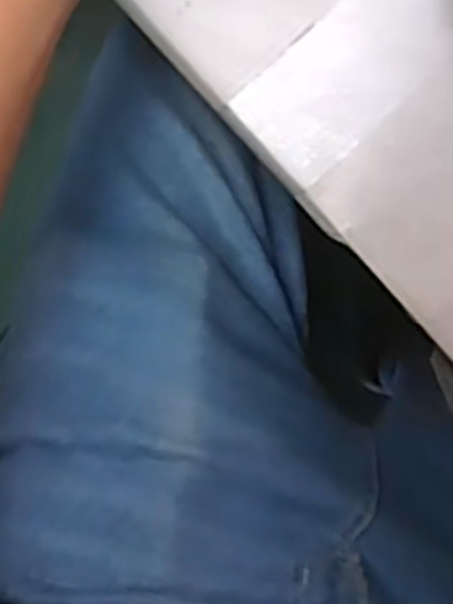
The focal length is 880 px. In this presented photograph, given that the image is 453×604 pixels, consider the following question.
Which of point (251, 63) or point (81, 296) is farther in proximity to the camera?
point (81, 296)

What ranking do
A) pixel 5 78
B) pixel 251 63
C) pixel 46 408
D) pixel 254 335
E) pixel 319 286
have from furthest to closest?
pixel 319 286 → pixel 254 335 → pixel 46 408 → pixel 251 63 → pixel 5 78

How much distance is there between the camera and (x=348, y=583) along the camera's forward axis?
1.460ft

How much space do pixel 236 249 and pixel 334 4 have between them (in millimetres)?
182

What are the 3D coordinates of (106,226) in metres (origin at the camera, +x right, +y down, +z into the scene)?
(-0.062, -0.040, 0.452)

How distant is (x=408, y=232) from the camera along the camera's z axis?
35.0cm

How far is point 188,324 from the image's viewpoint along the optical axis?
0.444 metres

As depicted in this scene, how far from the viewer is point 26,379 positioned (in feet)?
1.432

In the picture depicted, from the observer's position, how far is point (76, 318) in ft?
1.435

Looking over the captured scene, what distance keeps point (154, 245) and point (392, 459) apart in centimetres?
17.8

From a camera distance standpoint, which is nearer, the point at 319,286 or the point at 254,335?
the point at 254,335

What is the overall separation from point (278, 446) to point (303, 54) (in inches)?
8.07

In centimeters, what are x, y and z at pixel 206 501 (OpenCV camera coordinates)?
(-1.0, 9.0, 42.8)

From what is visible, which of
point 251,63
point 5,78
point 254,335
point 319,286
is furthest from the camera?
point 319,286

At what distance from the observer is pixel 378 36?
332 mm

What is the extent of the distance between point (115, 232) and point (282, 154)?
0.441ft

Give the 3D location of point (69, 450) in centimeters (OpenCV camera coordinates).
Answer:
(-7.4, 6.8, 42.7)

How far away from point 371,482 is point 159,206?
18.2 centimetres

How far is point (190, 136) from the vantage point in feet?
1.570

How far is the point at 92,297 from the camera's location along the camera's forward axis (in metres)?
0.441

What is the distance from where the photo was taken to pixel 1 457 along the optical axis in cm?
43.2

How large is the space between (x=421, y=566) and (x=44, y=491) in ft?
0.660
